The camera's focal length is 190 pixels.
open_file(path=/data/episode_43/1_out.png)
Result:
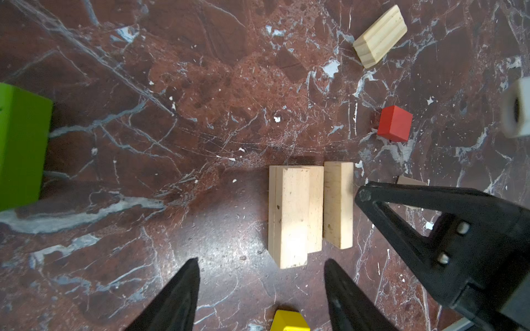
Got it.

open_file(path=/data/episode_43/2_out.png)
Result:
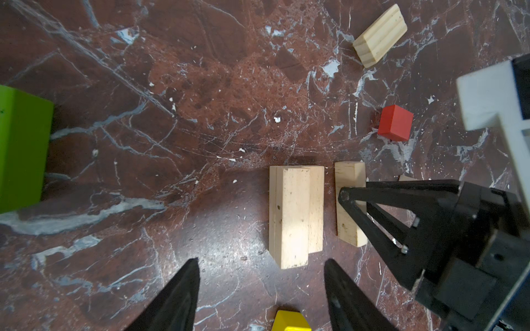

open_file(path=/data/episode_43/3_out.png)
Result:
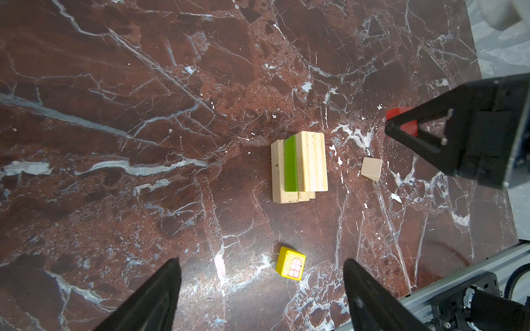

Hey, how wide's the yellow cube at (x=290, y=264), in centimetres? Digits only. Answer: 3.4
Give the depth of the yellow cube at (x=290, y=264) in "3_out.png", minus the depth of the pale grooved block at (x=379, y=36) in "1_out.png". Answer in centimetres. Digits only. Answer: 4.3
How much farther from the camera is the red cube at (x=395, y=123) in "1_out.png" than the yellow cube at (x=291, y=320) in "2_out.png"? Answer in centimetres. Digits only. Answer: 3.0
